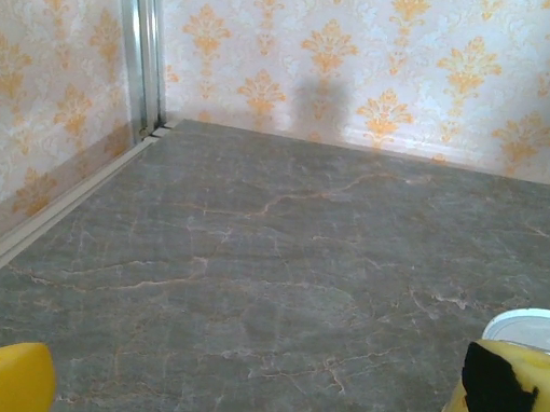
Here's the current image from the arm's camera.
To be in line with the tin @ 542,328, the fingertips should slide 12.4cm to the right.
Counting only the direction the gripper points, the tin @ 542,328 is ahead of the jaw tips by 7.2cm.
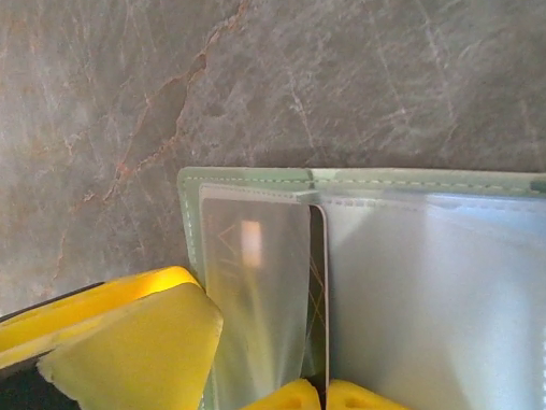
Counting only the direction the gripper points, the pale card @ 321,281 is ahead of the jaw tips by 1.1cm.
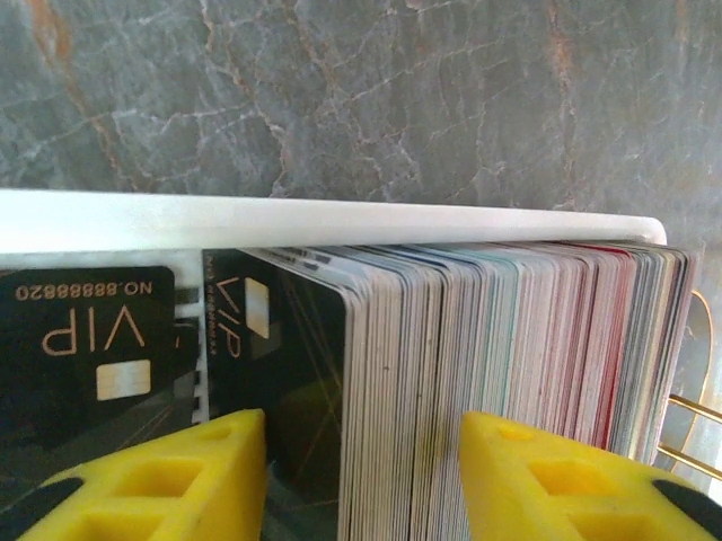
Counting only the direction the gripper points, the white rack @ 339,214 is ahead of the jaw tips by 1.1cm.
